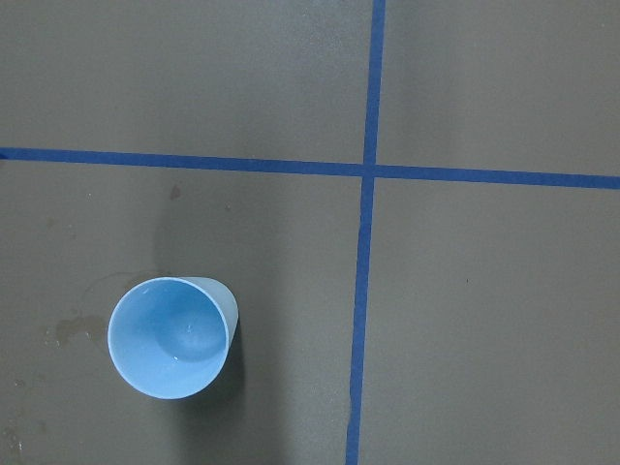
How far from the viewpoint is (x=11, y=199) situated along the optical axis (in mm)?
366

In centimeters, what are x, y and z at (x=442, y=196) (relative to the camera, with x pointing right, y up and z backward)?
(10.5, 2.8, -35.5)

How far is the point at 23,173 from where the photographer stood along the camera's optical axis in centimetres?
36.5

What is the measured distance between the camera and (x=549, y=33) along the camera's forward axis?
34.9 centimetres

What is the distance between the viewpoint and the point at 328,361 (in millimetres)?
361

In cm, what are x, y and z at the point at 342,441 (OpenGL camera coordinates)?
(2.6, -17.1, -36.2)

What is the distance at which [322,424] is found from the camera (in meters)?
0.36

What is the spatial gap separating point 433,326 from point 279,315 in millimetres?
124

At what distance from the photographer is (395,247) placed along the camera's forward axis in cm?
35.7

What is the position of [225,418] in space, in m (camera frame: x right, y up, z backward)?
(-0.070, -0.154, -0.366)

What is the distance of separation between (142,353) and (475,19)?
1.165 feet

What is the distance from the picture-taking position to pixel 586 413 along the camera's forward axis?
355 mm

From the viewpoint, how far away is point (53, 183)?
0.36 m

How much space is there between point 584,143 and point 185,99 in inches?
12.53

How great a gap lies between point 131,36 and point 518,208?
0.34 meters

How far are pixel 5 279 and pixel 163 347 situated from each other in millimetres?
151

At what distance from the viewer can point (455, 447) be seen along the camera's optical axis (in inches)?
14.13

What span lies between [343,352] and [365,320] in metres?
0.03
